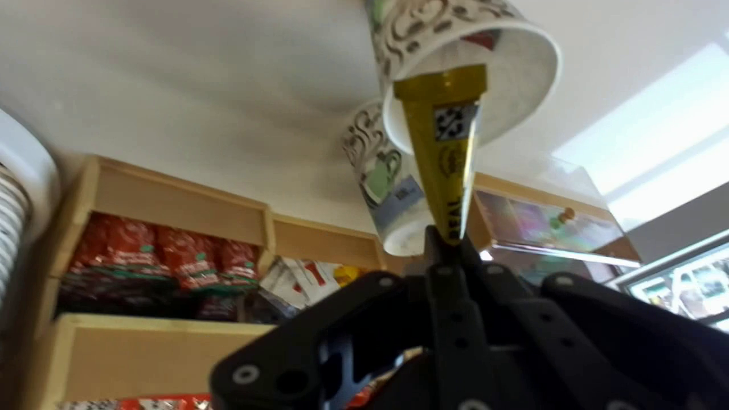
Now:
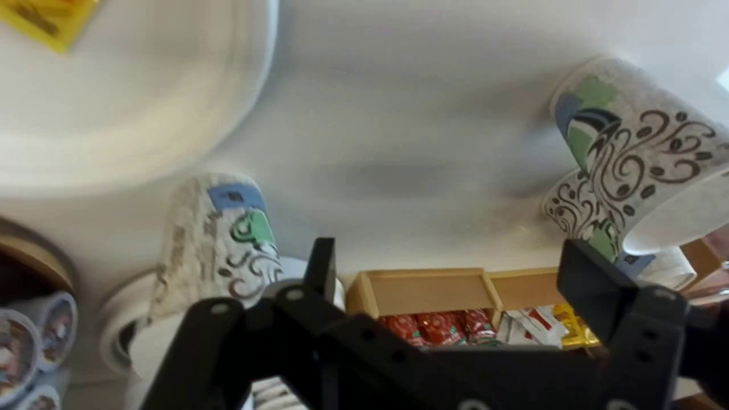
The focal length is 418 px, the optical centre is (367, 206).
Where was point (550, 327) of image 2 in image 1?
[323, 283]
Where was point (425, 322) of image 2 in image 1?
[165, 238]
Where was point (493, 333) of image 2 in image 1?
[254, 275]
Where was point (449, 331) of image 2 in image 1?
[194, 256]
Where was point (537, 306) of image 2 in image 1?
[318, 260]
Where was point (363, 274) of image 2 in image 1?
[93, 158]
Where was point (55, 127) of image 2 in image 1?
out of view
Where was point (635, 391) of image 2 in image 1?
on the gripper
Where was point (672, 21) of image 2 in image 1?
out of view
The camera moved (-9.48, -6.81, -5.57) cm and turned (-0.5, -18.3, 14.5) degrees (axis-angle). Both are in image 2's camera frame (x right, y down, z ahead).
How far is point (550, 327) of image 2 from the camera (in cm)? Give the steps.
Same point in image 1: (323, 283)
Lens distortion: small
With the camera's turn undone = (323, 283) rotated by (0.5, 18.3, -14.5) degrees = (478, 273)
Parallax in x = 478 − 550 = -72 px
Pixels from centre = 478 − 367 = 111 px
Depth = (focal length × move right − pixels from centre × move ahead) / parallax = (418 × (-9.48) − 111 × (-5.57)) / (-72) = (-3962.64 − (-618.27)) / (-72) = -3344.37 / (-72) = 46.4 cm
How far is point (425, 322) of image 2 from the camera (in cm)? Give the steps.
Same point in image 1: (165, 238)
Lens distortion: small
With the camera's turn undone = (165, 238) rotated by (0.5, 18.3, -14.5) degrees = (323, 261)
Parallax in x = 323 − 425 = -102 px
Pixels from centre = 323 − 367 = -44 px
Depth = (focal length × move right − pixels from centre × move ahead) / parallax = (418 × (-9.48) − (-44) × (-5.57)) / (-102) = (-3962.64 − 245.08) / (-102) = -4207.72 / (-102) = 41.3 cm
